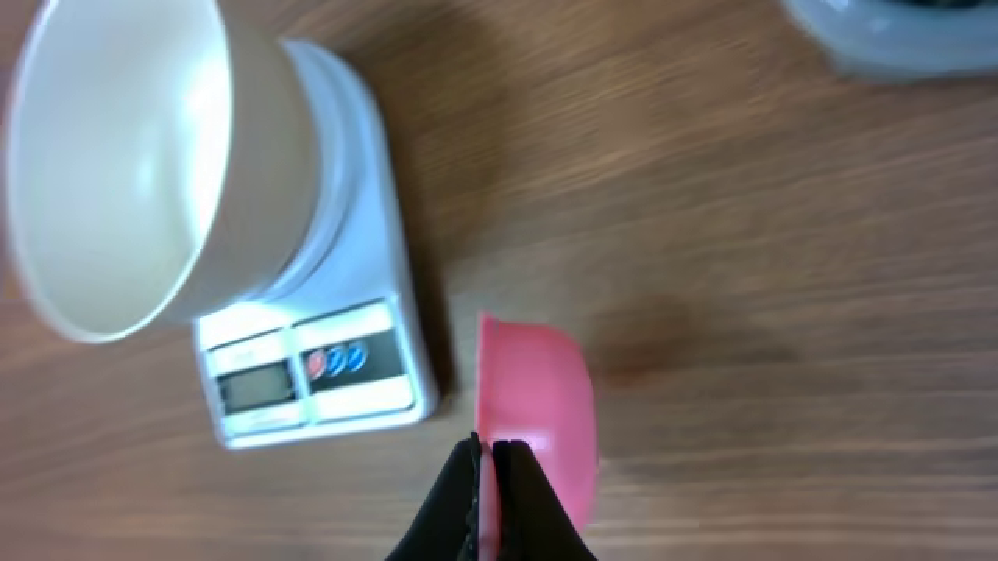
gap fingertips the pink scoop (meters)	0.05
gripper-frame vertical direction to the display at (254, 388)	down
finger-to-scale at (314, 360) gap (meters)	0.19
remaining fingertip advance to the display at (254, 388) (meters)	0.16
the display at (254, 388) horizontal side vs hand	left
